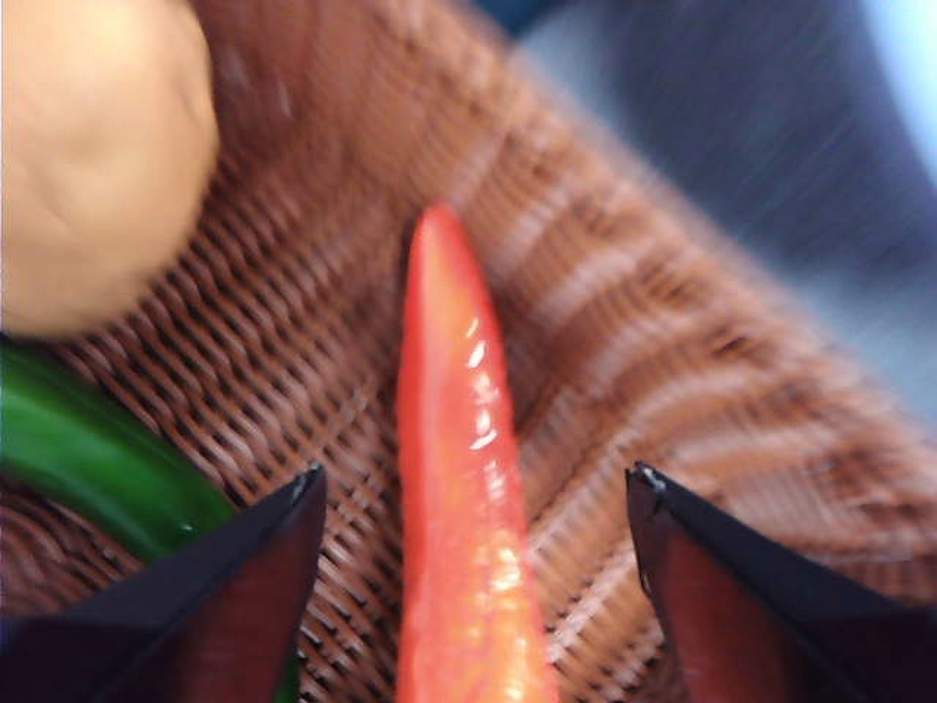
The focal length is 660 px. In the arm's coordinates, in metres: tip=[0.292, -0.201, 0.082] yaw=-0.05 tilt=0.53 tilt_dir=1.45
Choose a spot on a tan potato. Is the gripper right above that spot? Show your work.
Tan potato: at (95, 154)
Spot straight below the gripper: (473, 481)
Gap right in the picture ≈ -0.083 m
Gap up in the picture ≈ 0.071 m
Picture right, in the arm's axes = (cos(yaw), sin(yaw)) = (cos(-0.05), sin(-0.05)) = (0.999, -0.050)
Picture up, in the arm's axes = (-sin(yaw), cos(yaw)) = (0.050, 0.999)
Move = gap right × picture right + gap up × picture up = -0.083 × (0.999, -0.050) + 0.071 × (0.050, 0.999) = (-0.079, 0.075) m
New position = tip + move = (0.292, -0.201) + (-0.079, 0.075) = (0.213, -0.126) m
Distance to move = √((-0.079)² + 0.075²) = 0.109 m
Lined up (within 0.02 m)? 0.109 ≥ 0.02, so no
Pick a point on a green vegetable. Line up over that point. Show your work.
Green vegetable: at (103, 462)
Spot straight below the gripper: (473, 481)
Gap right in the picture ≈ -0.088 m
Gap up in the picture ≈ 0.006 m
Picture right, in the arm's axes = (cos(yaw), sin(yaw)) = (cos(-0.05), sin(-0.05)) = (0.999, -0.050)
Picture up, in the arm's axes = (-sin(yaw), cos(yaw)) = (0.050, 0.999)
Move = gap right × picture right + gap up × picture up = -0.088 × (0.999, -0.050) + 0.006 × (0.050, 0.999) = (-0.088, 0.010) m
New position = tip + move = (0.292, -0.201) + (-0.088, 0.010) = (0.204, -0.191) m
Distance to move = √((-0.088)² + 0.010²) = 0.089 m
Lined up before the move (within 0.02 m)? 0.089 ≥ 0.02, so no
